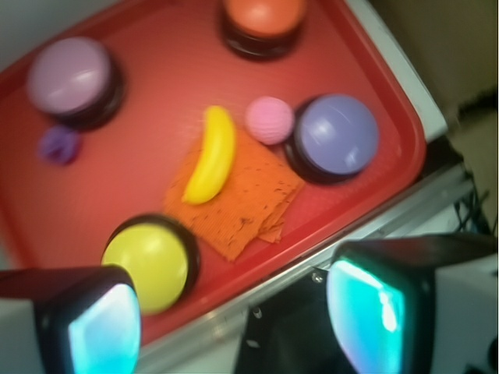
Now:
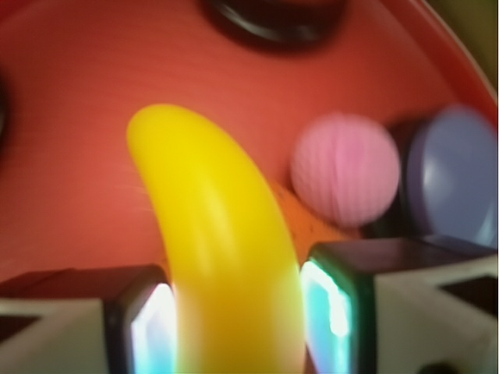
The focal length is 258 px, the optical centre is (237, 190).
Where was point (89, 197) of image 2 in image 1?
[165, 120]
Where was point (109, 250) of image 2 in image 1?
[172, 144]
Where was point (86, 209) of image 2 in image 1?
[163, 125]
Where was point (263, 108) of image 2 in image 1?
[250, 84]
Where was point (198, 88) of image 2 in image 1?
[219, 71]
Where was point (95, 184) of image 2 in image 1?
[168, 114]
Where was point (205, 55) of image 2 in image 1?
[224, 54]
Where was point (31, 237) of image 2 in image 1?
[139, 134]
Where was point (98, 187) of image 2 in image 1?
[169, 116]
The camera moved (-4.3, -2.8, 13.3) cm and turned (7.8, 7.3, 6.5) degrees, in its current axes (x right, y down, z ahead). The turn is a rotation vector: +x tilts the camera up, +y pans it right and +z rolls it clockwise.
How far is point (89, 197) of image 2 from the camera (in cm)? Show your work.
Match in image 1: (165, 120)
Lens distortion: small
Corrected for the turn = (165, 120) rotated by (-7.8, -7.3, -6.5) degrees = (125, 165)
Parallax in x = 125 - 89 = 36 px
Pixels from centre = 125 - 237 = -112 px
Depth = (focal length · move right - pixels from centre · move ahead) / parallax = (258 · (-4.3) - (-112) · 13.3) / 36 = (-1109.4 - (-1489.6)) / 36 = 380.2 / 36 = 10.6 cm
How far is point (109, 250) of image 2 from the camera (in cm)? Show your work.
Match in image 1: (172, 144)
Lens distortion: small
Corrected for the turn = (172, 144) rotated by (-7.8, -7.3, -6.5) degrees = (134, 188)
Parallax in y = 188 - 250 = -62 px
Pixels from centre = 188 - 190 = -2 px
Depth = (focal length · move down - pixels from centre · move ahead) / parallax = (258 · (-2.8) - (-2) · 13.3) / (-62) = (-722.4 - (-26.6)) / (-62) = -695.8 / (-62) = 11.2 cm
